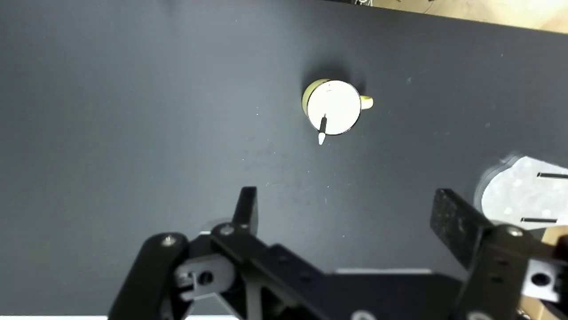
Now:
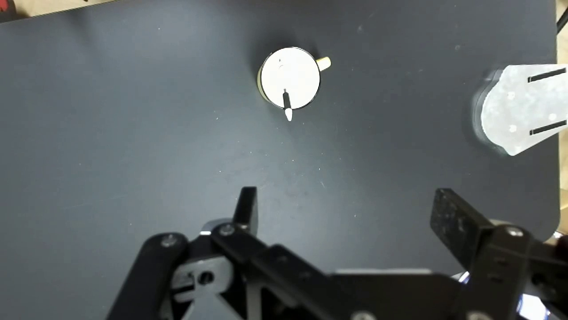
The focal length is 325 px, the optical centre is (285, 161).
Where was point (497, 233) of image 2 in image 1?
on the gripper
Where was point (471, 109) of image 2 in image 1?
[478, 180]
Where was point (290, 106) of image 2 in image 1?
[324, 131]
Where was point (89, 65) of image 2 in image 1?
[167, 33]
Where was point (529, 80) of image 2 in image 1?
[538, 175]
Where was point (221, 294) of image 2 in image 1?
on the gripper
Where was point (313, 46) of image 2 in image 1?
[362, 81]
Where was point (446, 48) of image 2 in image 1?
[477, 122]
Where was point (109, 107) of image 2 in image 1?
[171, 74]
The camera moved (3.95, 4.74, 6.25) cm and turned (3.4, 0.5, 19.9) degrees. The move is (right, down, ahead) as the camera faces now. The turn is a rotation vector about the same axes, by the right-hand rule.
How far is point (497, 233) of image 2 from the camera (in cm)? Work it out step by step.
Same point in image 1: it moves with the camera, so can't triangulate
Depth ≈ 11.6 cm
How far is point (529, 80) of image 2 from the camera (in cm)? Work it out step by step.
Same point in image 1: (538, 175)
Lens distortion: small
Corrected for the turn = (538, 175) rotated by (-3.4, -0.5, -19.9) degrees = (526, 108)
Parallax in y = 108 − 80 = 28 px
Pixels from centre = 108 − 161 = -53 px
Depth = (focal length × move down − pixels from centre × move ahead) / parallax = (325 × 4.74 − (-53) × 6.25) / 28 = (1540.5 − (-331.25)) / 28 = 1871.75 / 28 = 66.8 cm
